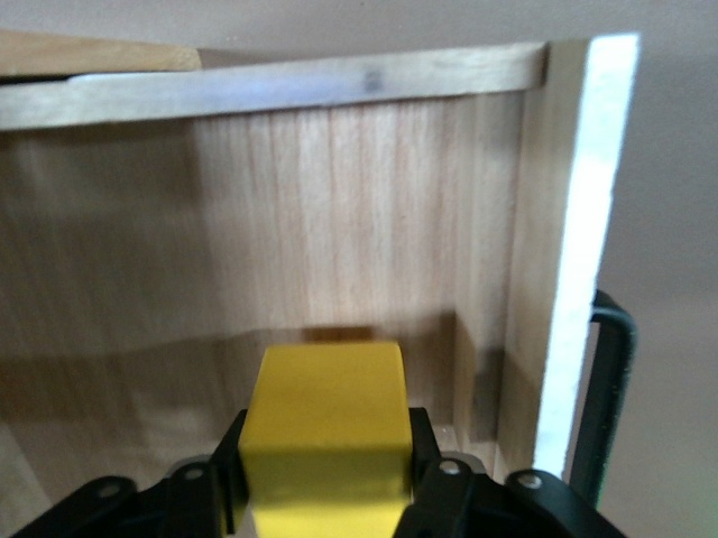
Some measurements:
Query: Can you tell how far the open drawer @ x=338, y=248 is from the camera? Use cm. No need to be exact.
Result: ~15 centimetres
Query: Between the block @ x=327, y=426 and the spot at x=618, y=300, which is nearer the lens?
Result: The block @ x=327, y=426
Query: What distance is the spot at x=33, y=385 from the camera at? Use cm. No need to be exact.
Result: ~18 centimetres
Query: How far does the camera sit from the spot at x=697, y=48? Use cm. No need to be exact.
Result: ~24 centimetres
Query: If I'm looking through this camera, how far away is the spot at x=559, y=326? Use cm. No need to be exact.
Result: ~10 centimetres
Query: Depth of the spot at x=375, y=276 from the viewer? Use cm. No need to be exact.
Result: ~16 centimetres
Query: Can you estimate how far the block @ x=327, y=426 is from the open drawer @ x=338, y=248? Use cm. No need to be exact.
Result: ~6 centimetres
